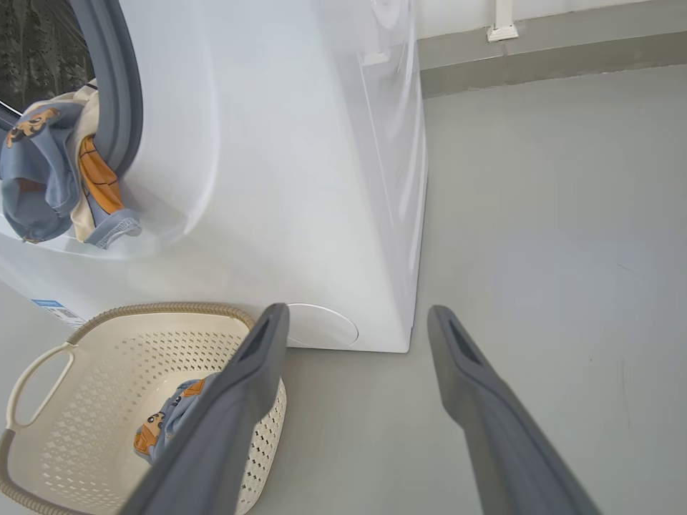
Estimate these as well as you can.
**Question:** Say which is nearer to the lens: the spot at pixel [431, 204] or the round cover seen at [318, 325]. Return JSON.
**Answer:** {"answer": "round cover seen at [318, 325]"}

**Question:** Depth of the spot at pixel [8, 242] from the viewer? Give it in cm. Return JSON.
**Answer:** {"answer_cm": 38.6}

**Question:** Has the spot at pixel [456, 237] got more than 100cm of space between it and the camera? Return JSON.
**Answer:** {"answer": false}

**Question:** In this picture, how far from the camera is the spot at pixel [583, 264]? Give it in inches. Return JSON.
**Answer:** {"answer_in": 16.6}

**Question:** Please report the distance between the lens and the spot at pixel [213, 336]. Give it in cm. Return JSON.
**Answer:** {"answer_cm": 42.2}

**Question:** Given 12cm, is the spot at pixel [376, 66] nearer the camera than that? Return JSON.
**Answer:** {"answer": false}

